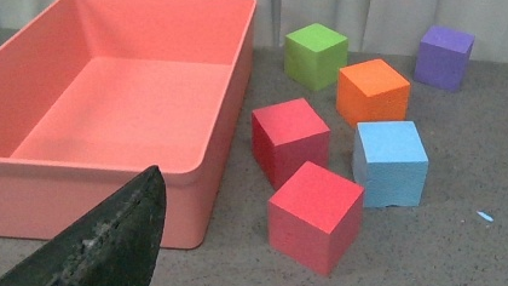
Input: how far to the free block near (315, 211) from gripper tips in each direction
Answer in centimeters. Answer in JSON. Positive means right and up and forward.
Output: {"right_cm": -1.1, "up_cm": -20.5, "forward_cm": 21.4}
